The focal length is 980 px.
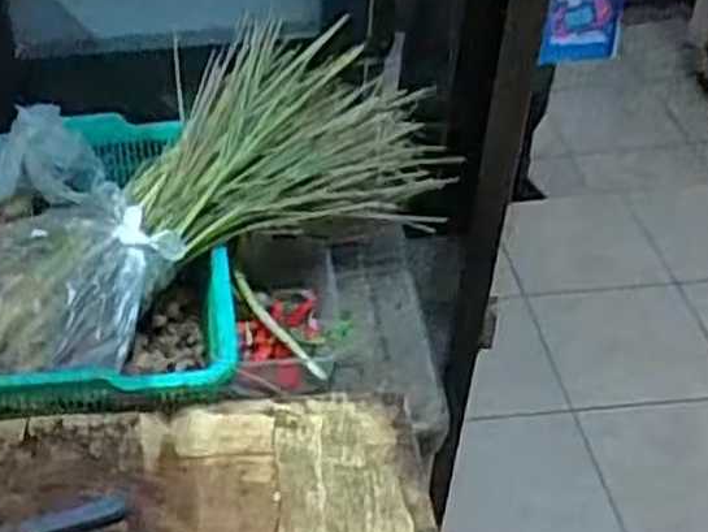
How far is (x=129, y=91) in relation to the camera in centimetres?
101.4

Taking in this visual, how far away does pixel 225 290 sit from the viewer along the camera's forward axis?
868mm

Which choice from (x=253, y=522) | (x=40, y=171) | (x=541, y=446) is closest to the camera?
(x=253, y=522)

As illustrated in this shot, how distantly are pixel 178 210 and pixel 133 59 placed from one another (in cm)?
21.4

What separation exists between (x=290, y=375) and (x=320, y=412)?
0.09 metres

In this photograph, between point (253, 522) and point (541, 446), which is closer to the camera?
point (253, 522)

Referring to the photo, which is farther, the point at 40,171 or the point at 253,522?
the point at 40,171

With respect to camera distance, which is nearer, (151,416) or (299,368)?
(151,416)

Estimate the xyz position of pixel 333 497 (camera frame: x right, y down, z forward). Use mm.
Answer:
(-17, 174, 737)

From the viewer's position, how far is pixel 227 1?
1217 millimetres

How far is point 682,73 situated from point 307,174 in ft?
6.54

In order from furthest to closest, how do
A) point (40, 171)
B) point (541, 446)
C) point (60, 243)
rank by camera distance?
point (541, 446) → point (40, 171) → point (60, 243)

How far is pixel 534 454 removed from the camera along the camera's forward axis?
5.687ft

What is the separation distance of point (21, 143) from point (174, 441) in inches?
13.60

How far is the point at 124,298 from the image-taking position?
0.81m

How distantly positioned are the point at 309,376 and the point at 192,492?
0.602 feet

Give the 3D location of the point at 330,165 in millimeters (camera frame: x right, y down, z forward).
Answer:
(-24, -90, 905)

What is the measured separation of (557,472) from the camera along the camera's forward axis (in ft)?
5.69

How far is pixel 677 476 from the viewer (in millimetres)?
1656

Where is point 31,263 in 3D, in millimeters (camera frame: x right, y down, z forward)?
(-277, -3, 815)

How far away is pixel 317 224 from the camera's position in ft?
2.99

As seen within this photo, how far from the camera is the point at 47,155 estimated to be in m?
0.92

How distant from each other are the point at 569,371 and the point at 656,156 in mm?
862
